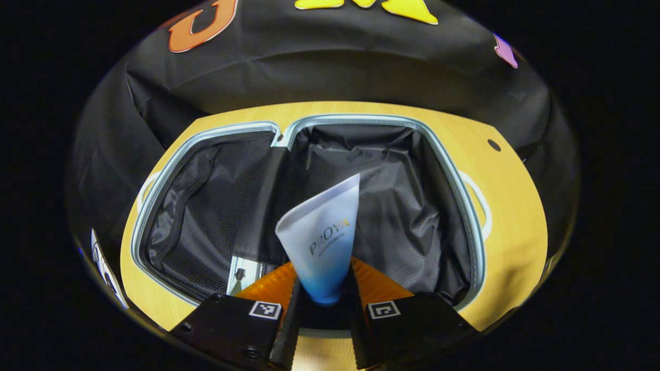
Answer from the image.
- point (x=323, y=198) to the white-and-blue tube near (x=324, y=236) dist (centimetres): 2.3
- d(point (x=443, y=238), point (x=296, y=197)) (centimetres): 18.8
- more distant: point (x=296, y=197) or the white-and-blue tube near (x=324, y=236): point (x=296, y=197)
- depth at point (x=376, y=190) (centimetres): 22.4
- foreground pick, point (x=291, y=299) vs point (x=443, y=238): point (x=291, y=299)
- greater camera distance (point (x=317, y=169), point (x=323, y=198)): point (x=317, y=169)
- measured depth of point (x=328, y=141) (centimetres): 27.6
